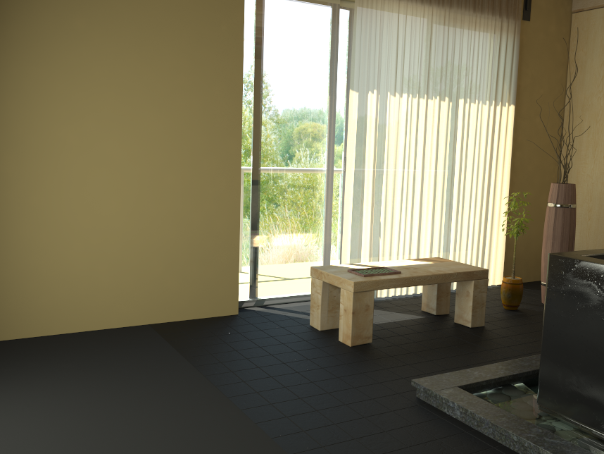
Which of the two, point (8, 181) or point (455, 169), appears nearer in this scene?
point (8, 181)

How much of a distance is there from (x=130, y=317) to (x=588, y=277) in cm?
276

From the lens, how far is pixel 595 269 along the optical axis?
258 cm

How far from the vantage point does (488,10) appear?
17.0 feet

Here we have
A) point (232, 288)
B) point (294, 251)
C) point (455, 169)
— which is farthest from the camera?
point (455, 169)

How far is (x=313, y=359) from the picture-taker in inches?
139

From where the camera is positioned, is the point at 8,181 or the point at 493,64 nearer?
the point at 8,181

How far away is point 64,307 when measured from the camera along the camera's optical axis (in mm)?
3847

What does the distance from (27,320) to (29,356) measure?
0.37 m

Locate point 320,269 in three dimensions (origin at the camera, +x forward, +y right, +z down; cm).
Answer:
(407, 12, 28)

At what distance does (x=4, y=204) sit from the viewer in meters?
3.61

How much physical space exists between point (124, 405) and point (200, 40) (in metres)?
2.35

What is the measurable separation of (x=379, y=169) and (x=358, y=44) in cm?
95

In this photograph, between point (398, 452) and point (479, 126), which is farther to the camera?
point (479, 126)

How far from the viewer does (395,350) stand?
3.72 meters

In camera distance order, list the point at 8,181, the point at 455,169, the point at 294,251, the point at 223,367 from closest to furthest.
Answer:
the point at 223,367 → the point at 8,181 → the point at 294,251 → the point at 455,169

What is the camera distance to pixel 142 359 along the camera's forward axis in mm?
3456

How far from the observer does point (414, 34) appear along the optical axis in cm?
484

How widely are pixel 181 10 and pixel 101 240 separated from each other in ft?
5.04

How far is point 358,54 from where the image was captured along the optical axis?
4602 mm

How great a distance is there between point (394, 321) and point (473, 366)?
3.05 feet

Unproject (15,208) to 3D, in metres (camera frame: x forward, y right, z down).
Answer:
(3.65, -1.66, -0.11)

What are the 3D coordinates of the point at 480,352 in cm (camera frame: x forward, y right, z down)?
(374, 107, 75)
